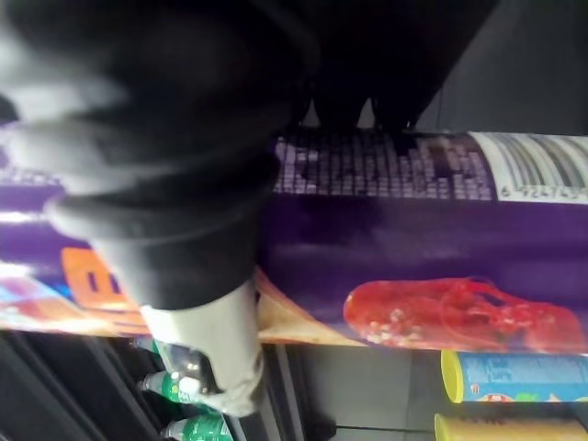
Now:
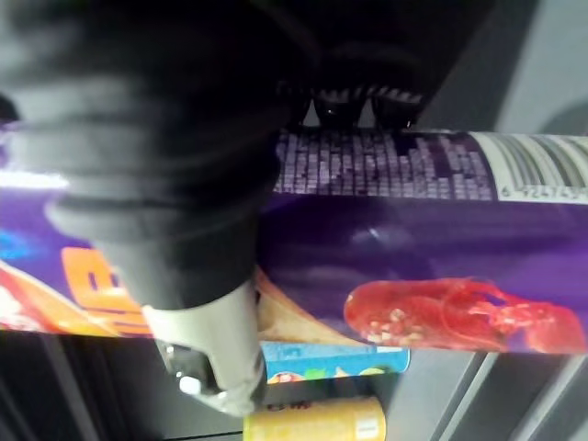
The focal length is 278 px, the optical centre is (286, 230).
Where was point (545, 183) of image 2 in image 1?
moved
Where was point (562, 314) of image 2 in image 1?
moved
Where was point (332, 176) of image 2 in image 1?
moved
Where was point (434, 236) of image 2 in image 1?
moved
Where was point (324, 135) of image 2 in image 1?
on the gripper
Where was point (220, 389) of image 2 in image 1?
on the gripper
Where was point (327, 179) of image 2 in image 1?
moved
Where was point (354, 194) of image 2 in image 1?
moved
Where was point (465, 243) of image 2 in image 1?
moved
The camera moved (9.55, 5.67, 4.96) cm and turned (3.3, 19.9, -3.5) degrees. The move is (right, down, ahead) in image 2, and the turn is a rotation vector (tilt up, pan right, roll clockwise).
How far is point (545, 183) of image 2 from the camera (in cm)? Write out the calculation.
Same point in image 1: it moved, so can't triangulate
Depth ≈ 7.3 cm
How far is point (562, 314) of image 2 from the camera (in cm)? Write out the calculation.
Same point in image 1: it moved, so can't triangulate
Depth ≈ 7.5 cm
